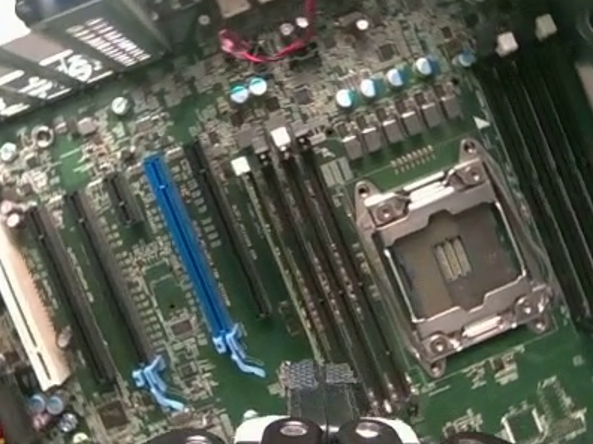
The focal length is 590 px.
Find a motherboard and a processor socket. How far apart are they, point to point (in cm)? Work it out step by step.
Motherboard: at (195, 239), depth: about 27.9 cm
Processor socket: at (458, 284), depth: about 28.7 cm
Difference in the image plane: about 12.9 cm
Depth difference = 28.7 - 27.9 = 0.8 cm
Total distance = sqrt(difference in the image plane^2 + depth difference^2) = sqrt(12.9^2 + 0.8^2) = 12.9 cm
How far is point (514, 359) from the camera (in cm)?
29.1
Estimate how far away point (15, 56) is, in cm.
20.0
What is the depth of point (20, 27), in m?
0.180
